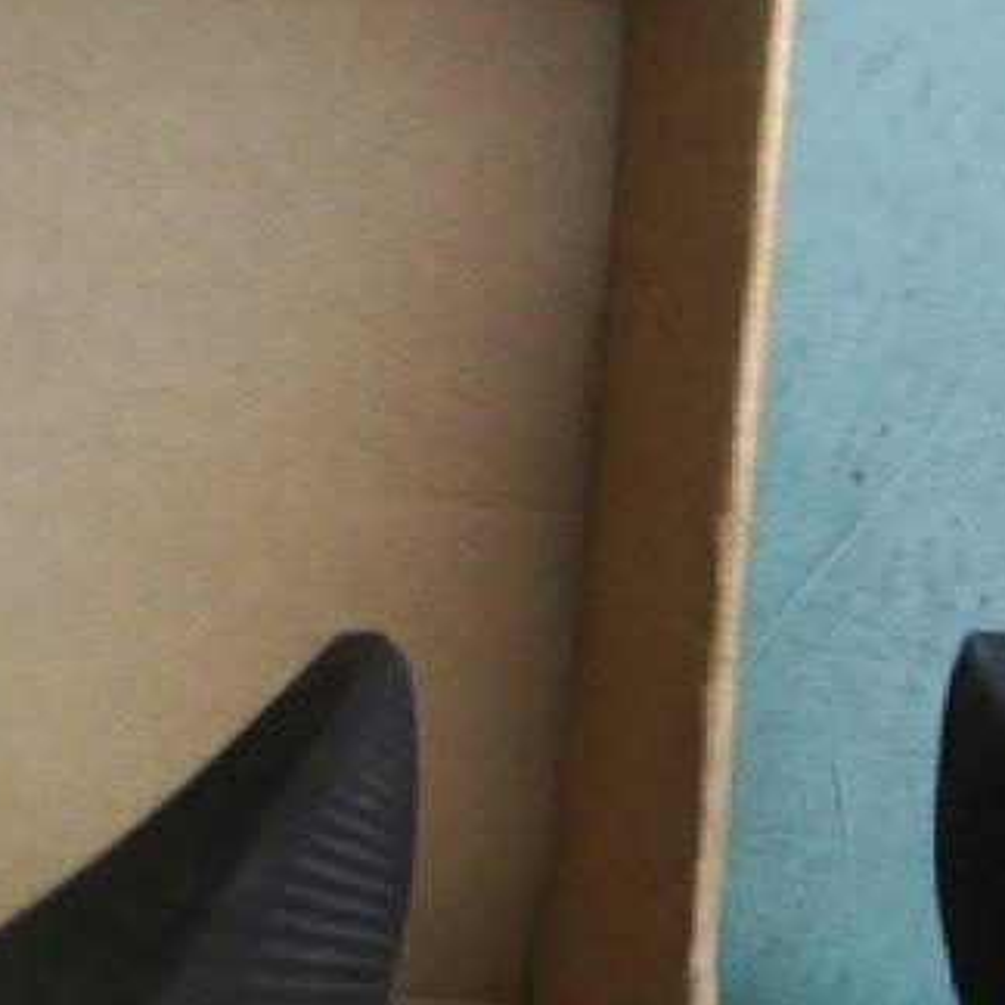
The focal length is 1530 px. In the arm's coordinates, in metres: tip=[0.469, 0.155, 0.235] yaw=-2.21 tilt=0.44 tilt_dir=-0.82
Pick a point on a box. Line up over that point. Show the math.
Box: at (227, 88)
Where the gripper would land: (595, 596)
Error right in the picture ≈ -0.061 m
Error up in the picture ≈ 0.080 m
Picture right, in the arm's axes = (cos(yaw), sin(yaw)) = (cos(-2.21), sin(-2.21)) = (-0.597, -0.803)
Picture up, in the arm's axes = (-sin(yaw), cos(yaw)) = (0.803, -0.597)
Move = error right × picture right + error up × picture up = -0.061 × (-0.597, -0.803) + 0.080 × (0.803, -0.597) = (0.101, 0.001) m
Target = tip + move = (0.469, 0.155) + (0.101, 0.001) = (0.570, 0.156) m
Length of the move = √(0.101² + 0.001²) = 0.101 m
Already lined up (within 0.02 m)? 0.101 ≥ 0.02, so no
